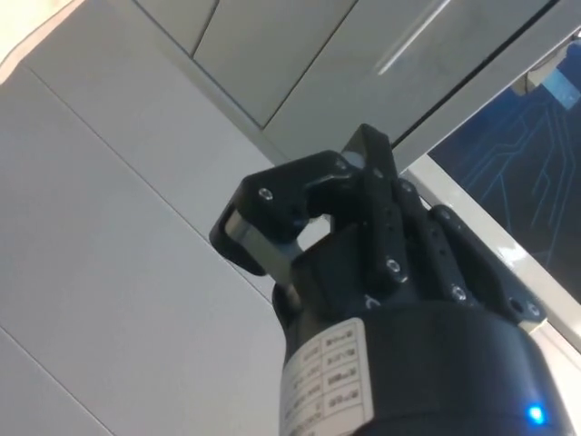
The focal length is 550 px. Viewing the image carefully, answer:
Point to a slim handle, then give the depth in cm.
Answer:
(409, 41), 31.4 cm

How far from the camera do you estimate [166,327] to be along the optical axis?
1120 millimetres

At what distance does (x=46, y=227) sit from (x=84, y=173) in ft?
0.42

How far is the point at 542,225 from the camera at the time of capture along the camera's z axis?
252.5cm

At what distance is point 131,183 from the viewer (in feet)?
3.70

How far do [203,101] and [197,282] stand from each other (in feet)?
1.24

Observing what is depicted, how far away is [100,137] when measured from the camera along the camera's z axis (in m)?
1.12

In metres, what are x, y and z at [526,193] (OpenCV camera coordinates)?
(1.074, -0.159, 2.547)

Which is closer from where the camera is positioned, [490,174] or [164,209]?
[164,209]

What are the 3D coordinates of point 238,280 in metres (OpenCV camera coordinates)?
(-0.113, 0.110, 1.151)

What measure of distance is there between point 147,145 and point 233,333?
0.42 m

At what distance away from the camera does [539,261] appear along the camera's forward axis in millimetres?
2544

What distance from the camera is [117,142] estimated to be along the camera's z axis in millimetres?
1126

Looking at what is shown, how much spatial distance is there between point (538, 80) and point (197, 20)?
228.9 centimetres

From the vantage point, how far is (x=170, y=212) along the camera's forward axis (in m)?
1.14

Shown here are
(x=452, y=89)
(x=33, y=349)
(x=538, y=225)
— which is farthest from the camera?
(x=538, y=225)

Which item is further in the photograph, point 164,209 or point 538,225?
point 538,225

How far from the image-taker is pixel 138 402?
110.3cm
